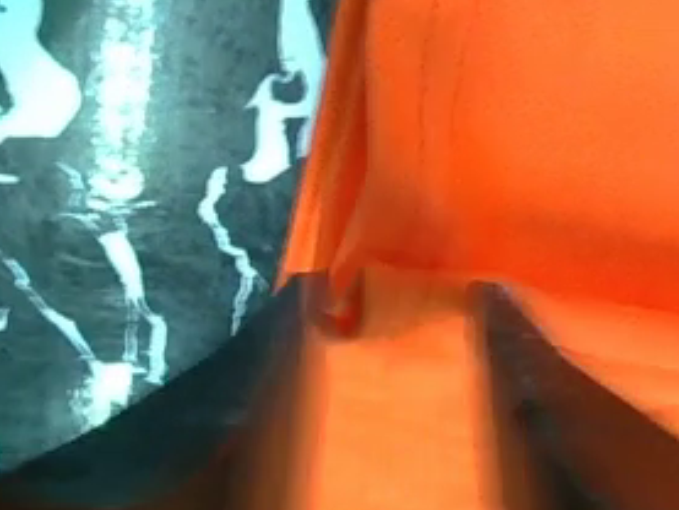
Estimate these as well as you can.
For the surface at (469, 69) and the surface at (356, 403), whose distance to the camera is larger? the surface at (356, 403)
For the surface at (574, 167) and the surface at (366, 413), whose distance to the camera is larger? the surface at (366, 413)
Camera-to-surface at (28, 28) range (millimetres)? No need to be exact. 175 millimetres
Could you estimate how far the surface at (650, 317) is from the camera (millimetres)? No need to be exact. 194 millimetres
How far back from the lens is the surface at (648, 373) (millimetres)? No need to be exact. 195 millimetres
